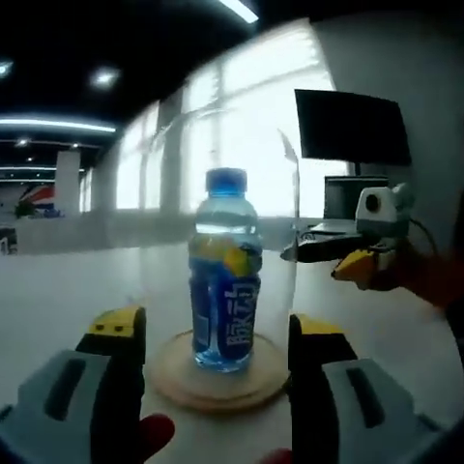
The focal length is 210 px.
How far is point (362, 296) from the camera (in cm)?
38.8
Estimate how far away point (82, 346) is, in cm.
6.1
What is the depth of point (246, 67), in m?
1.561
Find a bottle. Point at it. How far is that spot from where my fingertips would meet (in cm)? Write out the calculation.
Where the fingertips would meet: pixel (215, 305), depth ≈ 12.4 cm
Bottle: pixel (225, 270), depth ≈ 16.5 cm
Ahead = object depth - fingertip depth = 16.5 - 12.4 = 4.1 cm
Right of the fingertips ≈ 0.7 cm
Down from the fingertips ≈ -1.5 cm
Distance = sqrt(ahead^2 + right^2 + down^2) = sqrt(4.1^2 + 0.7^2 + (-1.5)^2) = 4.4 cm
